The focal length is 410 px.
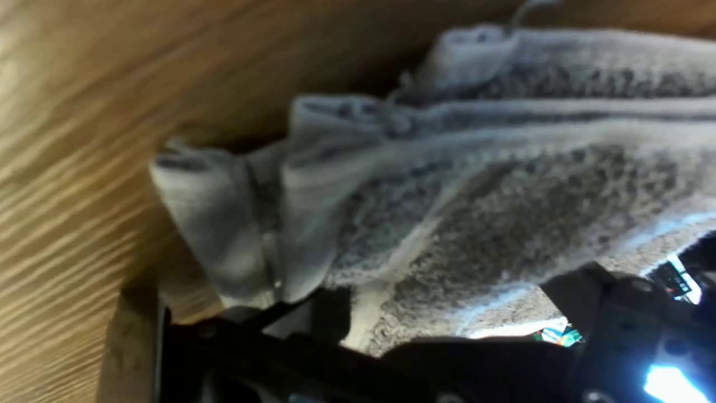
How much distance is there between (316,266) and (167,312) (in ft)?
0.126

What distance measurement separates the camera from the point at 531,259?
0.125 meters

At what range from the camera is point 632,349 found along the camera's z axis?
8.4 cm

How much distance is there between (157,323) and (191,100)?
0.055 meters

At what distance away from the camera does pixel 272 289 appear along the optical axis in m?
0.115

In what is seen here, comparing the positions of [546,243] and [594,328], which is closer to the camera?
[594,328]

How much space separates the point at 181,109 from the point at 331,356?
5.6cm

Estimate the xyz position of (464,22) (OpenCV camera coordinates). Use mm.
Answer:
(20, -35, 79)

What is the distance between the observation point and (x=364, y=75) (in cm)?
8.1

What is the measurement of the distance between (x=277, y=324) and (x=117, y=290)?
4.3 cm

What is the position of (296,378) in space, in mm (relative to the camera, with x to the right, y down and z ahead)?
(-13, 37, 86)

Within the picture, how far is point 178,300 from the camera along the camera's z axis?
0.122m

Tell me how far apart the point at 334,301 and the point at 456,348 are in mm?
35

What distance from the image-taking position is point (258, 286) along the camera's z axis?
0.114m

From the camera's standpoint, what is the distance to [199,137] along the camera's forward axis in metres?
0.079

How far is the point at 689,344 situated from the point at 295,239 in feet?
0.362

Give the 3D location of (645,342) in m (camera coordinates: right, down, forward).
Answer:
(0.060, 0.029, 0.086)

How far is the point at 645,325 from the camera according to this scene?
92mm

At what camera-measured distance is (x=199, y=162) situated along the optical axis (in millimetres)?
81
